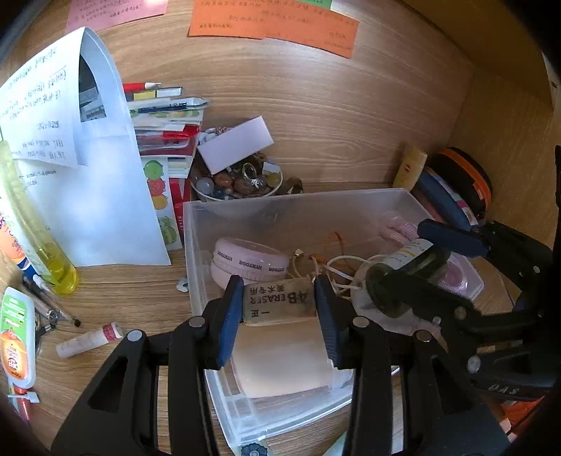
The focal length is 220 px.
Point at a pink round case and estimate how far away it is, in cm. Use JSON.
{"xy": [251, 261], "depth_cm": 14.6}
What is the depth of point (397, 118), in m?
0.302
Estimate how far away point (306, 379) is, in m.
0.094
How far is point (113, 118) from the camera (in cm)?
8.8
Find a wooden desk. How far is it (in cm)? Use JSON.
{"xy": [123, 298], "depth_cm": 16.1}
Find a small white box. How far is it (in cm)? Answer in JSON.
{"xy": [235, 144], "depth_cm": 20.0}
